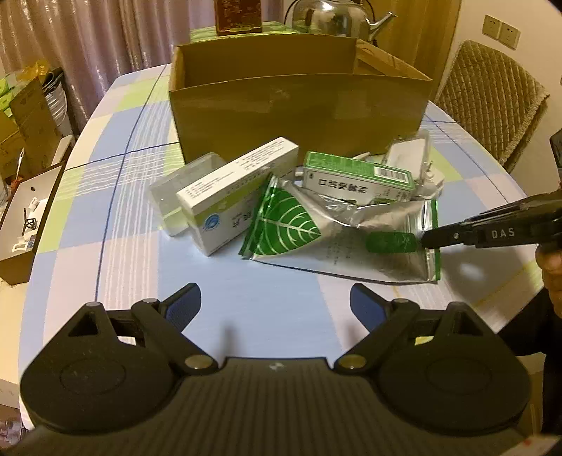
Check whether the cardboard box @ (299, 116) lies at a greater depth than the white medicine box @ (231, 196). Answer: yes
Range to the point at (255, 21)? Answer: 47.0 centimetres, roughly.
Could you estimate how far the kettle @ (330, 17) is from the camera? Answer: It's 51.3 centimetres away.
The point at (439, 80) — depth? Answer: About 87.3 centimetres.
